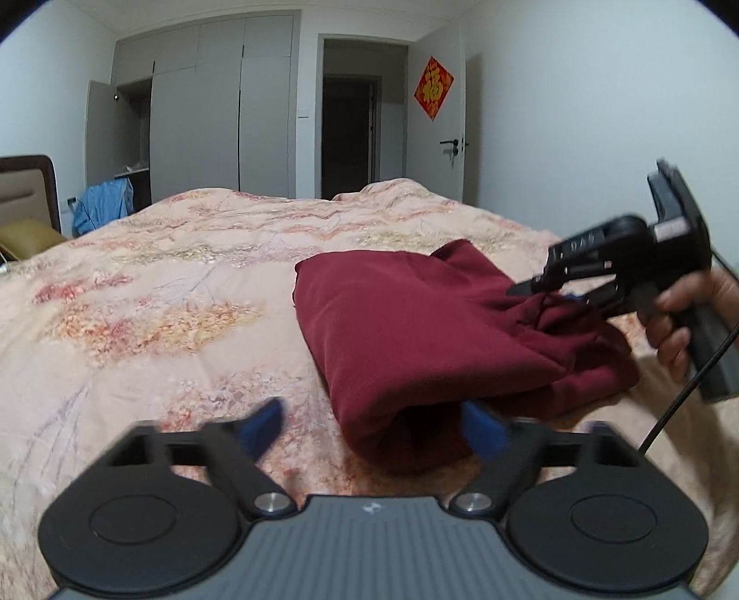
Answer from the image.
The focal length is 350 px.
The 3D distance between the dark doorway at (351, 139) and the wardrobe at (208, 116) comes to 227 cm.
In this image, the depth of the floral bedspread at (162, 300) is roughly 37 cm.
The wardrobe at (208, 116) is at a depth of 226 cm.
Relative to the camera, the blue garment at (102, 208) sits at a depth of 186 cm.
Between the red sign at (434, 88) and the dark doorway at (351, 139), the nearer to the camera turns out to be the red sign.
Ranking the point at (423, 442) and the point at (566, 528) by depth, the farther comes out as the point at (423, 442).
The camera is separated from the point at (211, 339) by 29 cm.
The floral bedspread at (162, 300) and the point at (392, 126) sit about 424 cm from each other.
